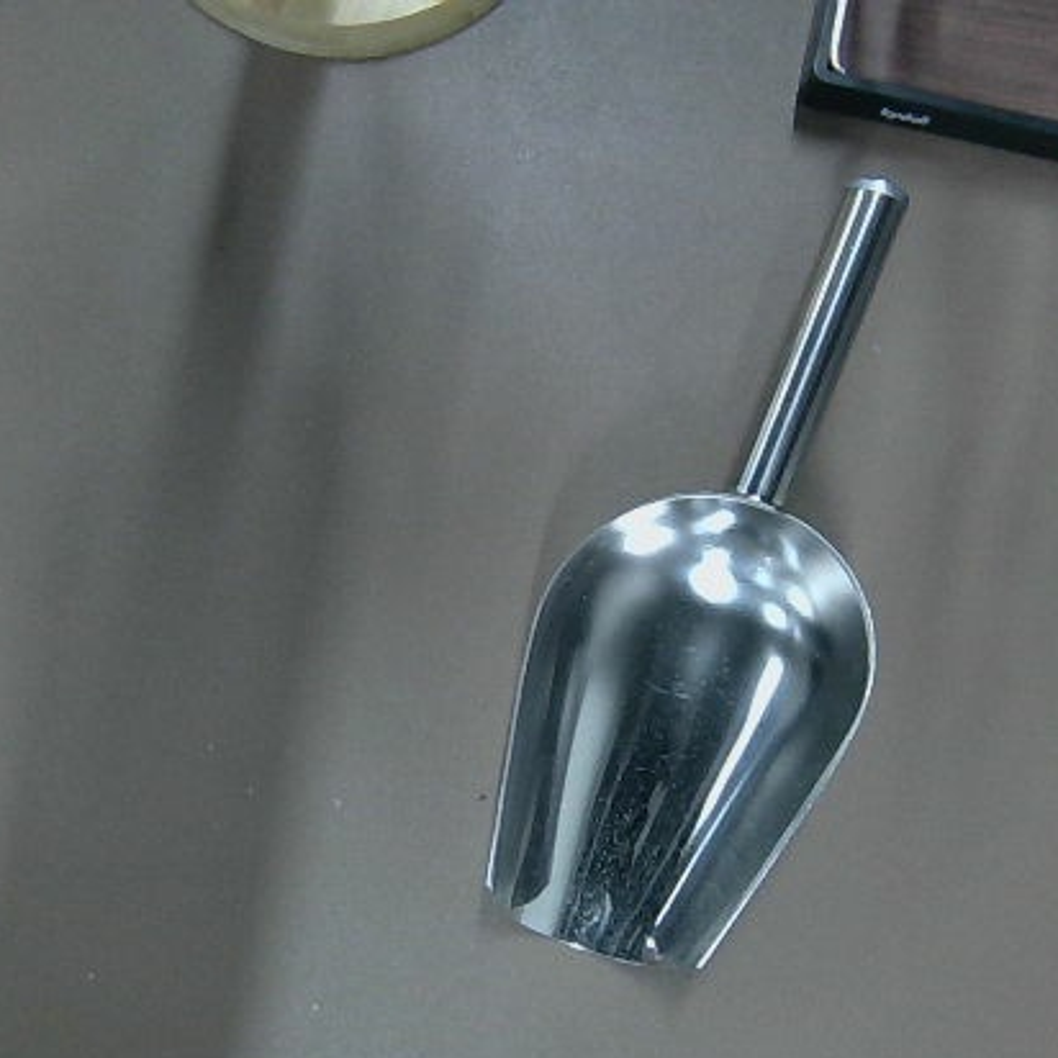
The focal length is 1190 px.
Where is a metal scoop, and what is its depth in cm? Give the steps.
Location: (702, 648)
Edge pixels: (635, 509), (872, 658)
Size in pixels = √((872 − 635)² + (658 − 509)²) = 280 px
Real size ≈ 8.0 cm
Distance = focal length × real size ÷ size in pixels = 1190 × 8.0 ÷ 280 = 34.0 cm
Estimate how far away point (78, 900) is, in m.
0.37
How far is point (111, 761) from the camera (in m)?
0.37
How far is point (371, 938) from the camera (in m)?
0.37
